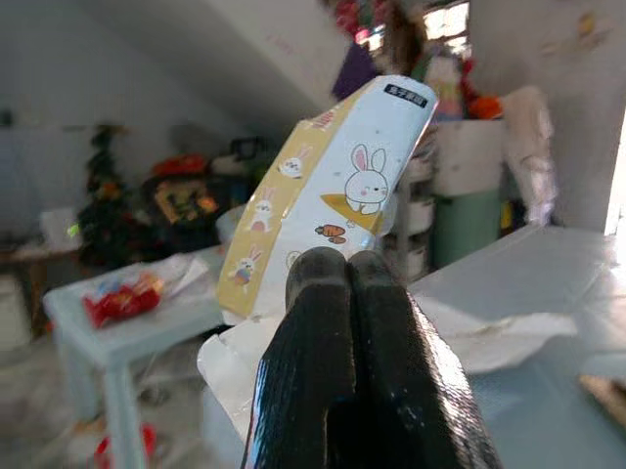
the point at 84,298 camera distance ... 0.96 metres
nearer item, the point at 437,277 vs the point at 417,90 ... the point at 417,90
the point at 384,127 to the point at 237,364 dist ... 0.10 metres
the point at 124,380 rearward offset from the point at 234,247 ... 0.73 metres
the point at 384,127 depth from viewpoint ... 0.15 metres
